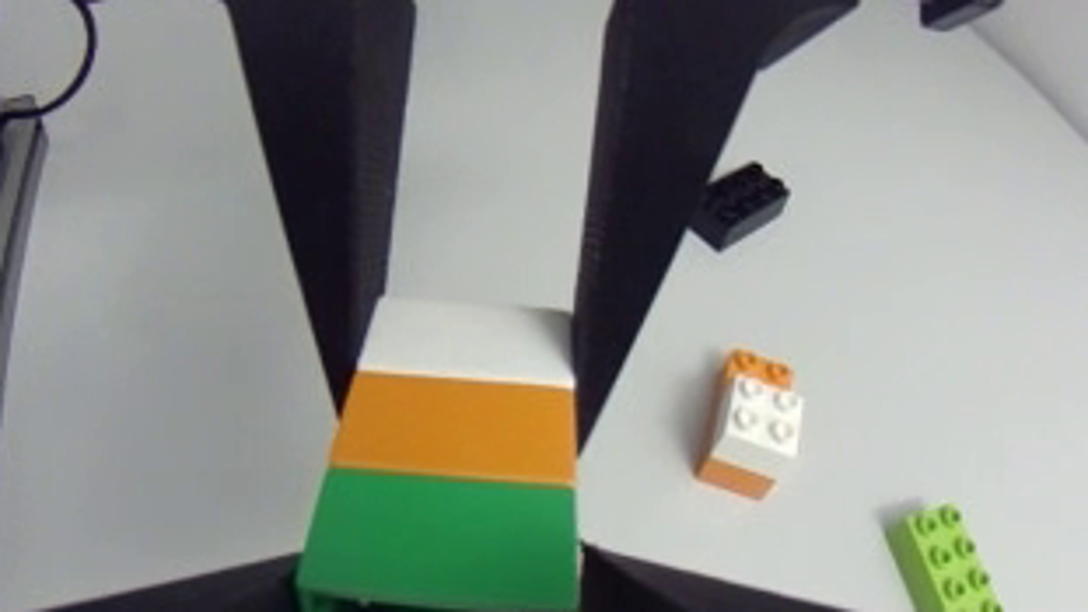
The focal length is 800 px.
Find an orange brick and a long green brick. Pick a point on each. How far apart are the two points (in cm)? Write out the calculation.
Orange brick: pixel (488, 431), depth ≈ 10.5 cm
Long green brick: pixel (939, 561), depth ≈ 28.7 cm
Offset in the image plane ≈ 20.9 cm
Depth offset = 28.7 - 10.5 = 18.2 cm
Distance = sqrt(offset in the image plane^2 + depth offset^2) = sqrt(20.9^2 + 18.2^2) = 27.7 cm
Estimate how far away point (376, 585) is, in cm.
8.6
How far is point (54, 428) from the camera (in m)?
0.32
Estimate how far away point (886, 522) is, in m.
0.32
